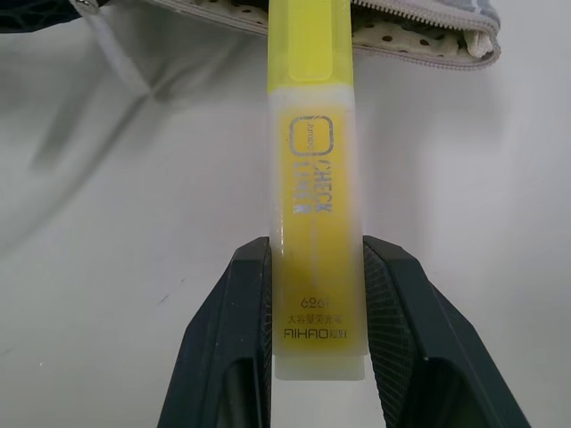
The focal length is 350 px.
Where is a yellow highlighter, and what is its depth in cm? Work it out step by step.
Pixel: (311, 178)
Endpoints: (273, 191), (355, 189)
Apparent size = √((355 - 273)² + (191 - 189)²) = 82 px
Actual size ≈ 2.1 cm
Depth = focal length · actual size / apparent size = 350 · 2.1 / 82 = 9.0 cm
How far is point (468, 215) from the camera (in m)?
0.167
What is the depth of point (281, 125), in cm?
9.3
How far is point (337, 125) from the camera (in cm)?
9.1
